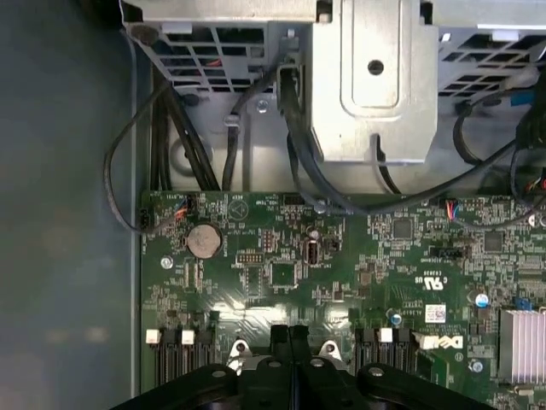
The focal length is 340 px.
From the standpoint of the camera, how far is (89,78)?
0.487 feet

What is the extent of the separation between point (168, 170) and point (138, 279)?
7.2 cm

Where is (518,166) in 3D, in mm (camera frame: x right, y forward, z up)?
(158, 214, 27)

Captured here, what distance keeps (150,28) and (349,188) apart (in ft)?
0.476

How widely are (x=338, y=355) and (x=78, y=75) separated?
20.3 cm

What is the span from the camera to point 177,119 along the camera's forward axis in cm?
21.4

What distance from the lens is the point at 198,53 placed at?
158 millimetres

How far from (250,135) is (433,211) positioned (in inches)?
4.97

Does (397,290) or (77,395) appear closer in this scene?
(77,395)

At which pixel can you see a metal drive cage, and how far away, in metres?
(375,77), 0.127 metres

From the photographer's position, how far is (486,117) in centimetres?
22.4

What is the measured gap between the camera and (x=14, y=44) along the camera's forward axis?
4.00 inches

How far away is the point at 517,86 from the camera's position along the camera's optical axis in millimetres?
189

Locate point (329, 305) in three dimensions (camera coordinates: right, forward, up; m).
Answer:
(0.037, 0.211, -0.060)

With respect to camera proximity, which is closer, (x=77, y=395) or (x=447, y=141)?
(x=77, y=395)

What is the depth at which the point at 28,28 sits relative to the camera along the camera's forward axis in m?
0.109

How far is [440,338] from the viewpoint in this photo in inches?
8.33
